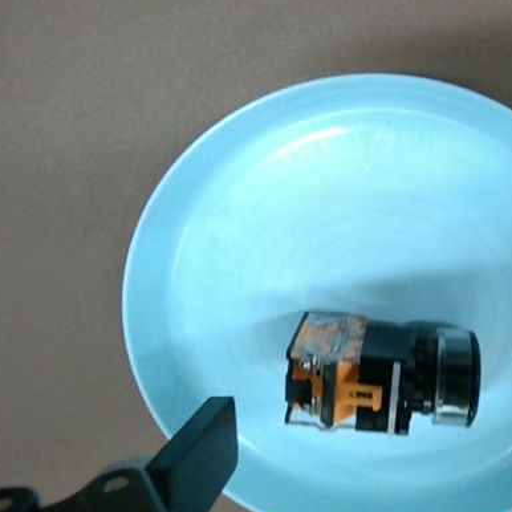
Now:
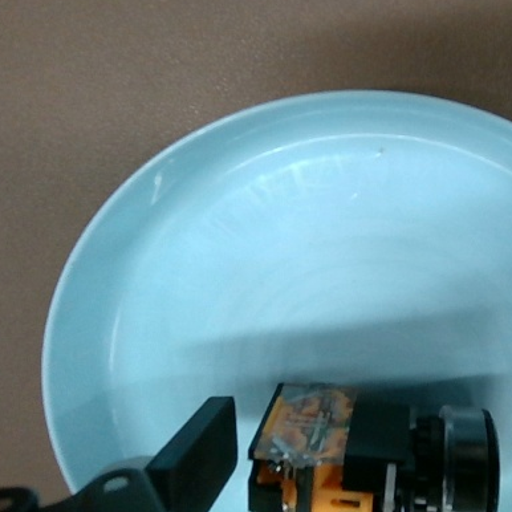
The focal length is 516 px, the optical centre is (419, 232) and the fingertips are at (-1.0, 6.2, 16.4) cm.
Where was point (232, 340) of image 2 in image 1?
[267, 279]
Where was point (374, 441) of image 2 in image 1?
[383, 347]
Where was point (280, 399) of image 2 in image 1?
[307, 322]
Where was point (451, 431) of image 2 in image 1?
[443, 346]
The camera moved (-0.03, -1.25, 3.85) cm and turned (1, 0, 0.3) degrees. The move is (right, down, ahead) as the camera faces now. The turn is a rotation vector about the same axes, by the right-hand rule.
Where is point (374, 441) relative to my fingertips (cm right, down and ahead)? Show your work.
In image 1: (383, 347)
Lens distortion: small
Corrected for the turn = (383, 347) rotated by (-1, 0, -0.3) degrees = (383, 357)
Parallax in y = 357 − 441 = -84 px
Pixels from centre = 357 − 232 = 125 px
Depth = (focal length × move down − pixels from centre × move ahead) / parallax = (516 × (-1.25) − 125 × 3.85) / (-84) = (-645 − 481.25) / (-84) = -1126.25 / (-84) = 13.4 cm
Right of the camera = (x − centre x) × depth / focal length = (374 − 419) × 13.4 / 516 = -1.2 cm
Down from the camera = (y − centre y) × depth / focal length = (441 − 232) × 13.4 / 516 = 5.4 cm
From the fingertips = (right, down, depth) − fingertips = (-1.2, 5.4, 13.4) − (-1.0, 6.2, 16.4) = (-0.2, -0.8, -3.0) cm
Between the fingers? maybe
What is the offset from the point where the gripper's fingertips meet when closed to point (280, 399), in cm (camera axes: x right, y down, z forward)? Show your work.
In image 1: (307, 322)
Lens distortion: small
Corrected for the turn = (307, 322) rotated by (-1, 0, -0.3) degrees = (307, 332)
Parallax in y = 332 − 399 = -67 px
Pixels from centre = 332 − 232 = 100 px
Depth = (focal length × move down − pixels from centre × move ahead) / parallax = (516 × (-1.25) − 100 × 3.85) / (-67) = (-645 − 385) / (-67) = -1030 / (-67) = 15.4 cm
Right of the camera = (x − centre x) × depth / focal length = (280 − 419) × 15.4 / 516 = -4.1 cm
Down from the camera = (y − centre y) × depth / focal length = (399 − 232) × 15.4 / 516 = 5.0 cm
From the fingertips = (right, down, depth) − fingertips = (-4.1, 5.0, 15.4) − (-1.0, 6.2, 16.4) = (-3.1, -1.2, -1.0) cm
Between the fingers? maybe
